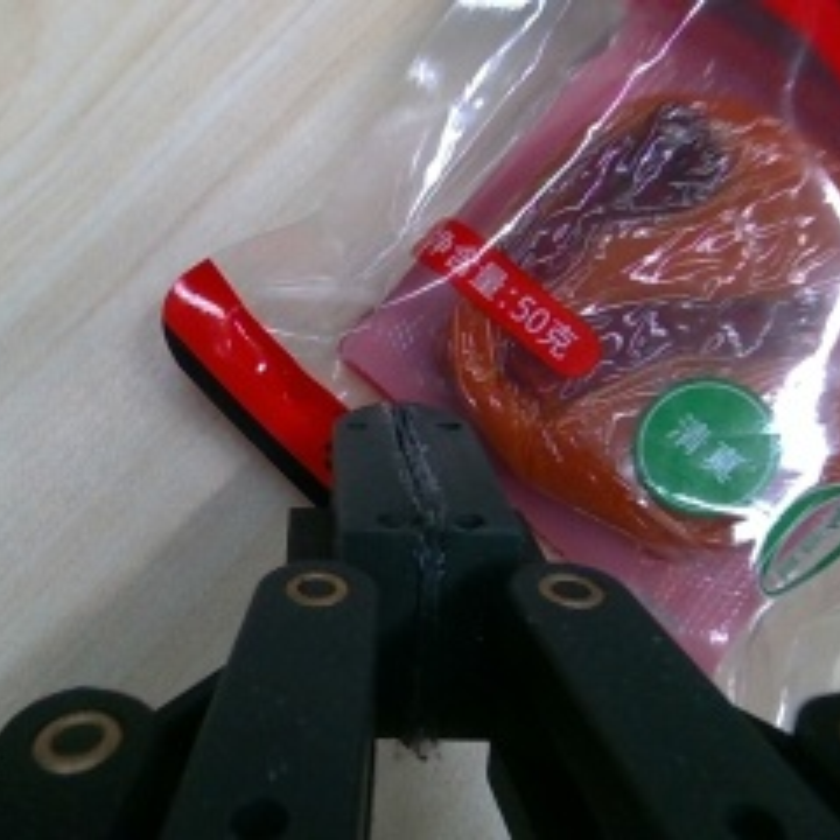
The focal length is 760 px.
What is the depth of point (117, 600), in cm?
11.5
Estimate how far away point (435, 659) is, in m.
0.078
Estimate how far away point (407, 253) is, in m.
0.112
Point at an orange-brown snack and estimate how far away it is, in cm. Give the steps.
Location: (733, 260)
Edges: (541, 180), (838, 477)
Apparent size = √((838 − 541)² + (477 − 180)²) = 420 px
Actual size ≈ 5.6 cm
Distance = focal length × actual size / apparent size = 760 × 5.6 / 420 = 10.1 cm
